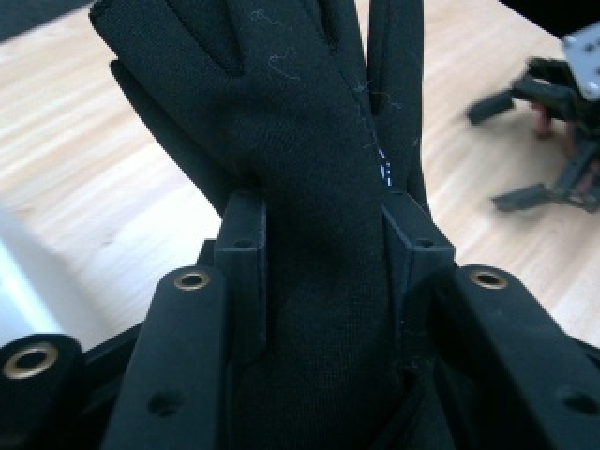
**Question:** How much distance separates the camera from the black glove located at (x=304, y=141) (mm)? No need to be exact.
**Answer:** 98 millimeters

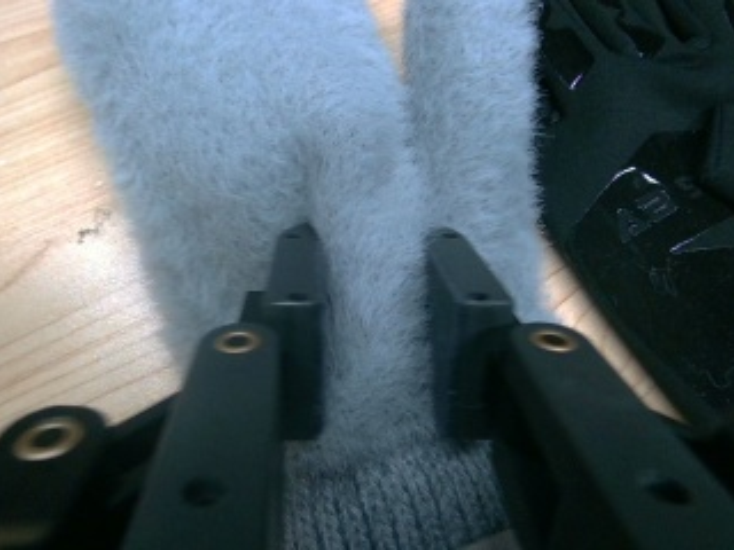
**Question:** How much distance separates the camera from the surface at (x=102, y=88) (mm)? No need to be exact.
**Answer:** 116 millimeters

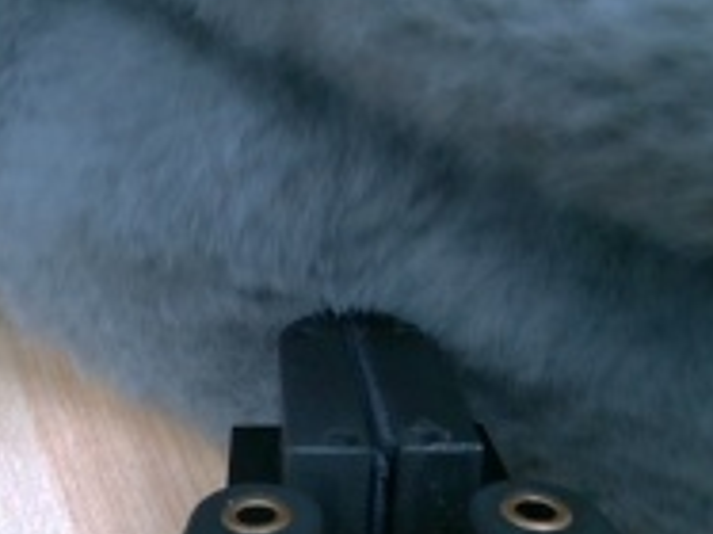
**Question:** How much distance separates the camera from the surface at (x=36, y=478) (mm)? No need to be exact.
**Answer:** 113 millimeters

